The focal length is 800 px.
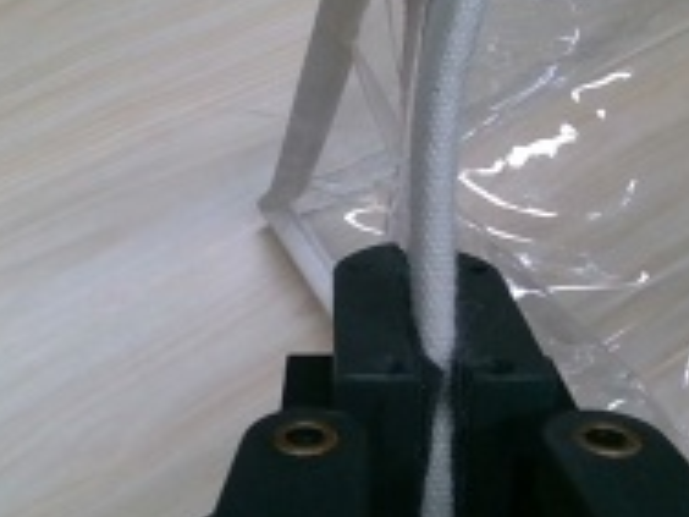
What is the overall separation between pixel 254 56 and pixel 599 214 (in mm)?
142

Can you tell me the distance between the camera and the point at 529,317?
273mm

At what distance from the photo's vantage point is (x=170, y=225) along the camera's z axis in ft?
0.905

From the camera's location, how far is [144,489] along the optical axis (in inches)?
9.57

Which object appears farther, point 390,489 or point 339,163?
point 339,163

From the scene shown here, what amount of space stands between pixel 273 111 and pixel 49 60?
86mm

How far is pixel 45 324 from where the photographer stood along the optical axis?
0.851 ft

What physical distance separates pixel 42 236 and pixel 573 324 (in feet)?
0.607

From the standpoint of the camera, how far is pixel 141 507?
0.241 m

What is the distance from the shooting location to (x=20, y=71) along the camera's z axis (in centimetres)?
29.4

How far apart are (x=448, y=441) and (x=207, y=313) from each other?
0.189 meters

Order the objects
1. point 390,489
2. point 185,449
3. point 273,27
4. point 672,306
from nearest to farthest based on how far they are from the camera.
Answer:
point 390,489, point 185,449, point 672,306, point 273,27

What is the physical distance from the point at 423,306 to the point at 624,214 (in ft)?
0.728

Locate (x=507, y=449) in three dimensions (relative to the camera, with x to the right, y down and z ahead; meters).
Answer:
(0.017, 0.020, 0.083)

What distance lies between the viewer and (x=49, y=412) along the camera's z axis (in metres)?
0.249

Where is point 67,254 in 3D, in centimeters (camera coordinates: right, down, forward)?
(-9.4, -0.1, 26.9)

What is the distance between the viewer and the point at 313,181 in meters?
0.281

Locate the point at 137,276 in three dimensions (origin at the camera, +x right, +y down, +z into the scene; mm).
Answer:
(-70, 6, 268)

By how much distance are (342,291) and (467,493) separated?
0.030 m

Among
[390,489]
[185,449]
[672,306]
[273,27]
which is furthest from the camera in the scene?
[273,27]

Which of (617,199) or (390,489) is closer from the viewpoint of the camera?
(390,489)

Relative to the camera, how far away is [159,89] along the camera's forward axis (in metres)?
0.296
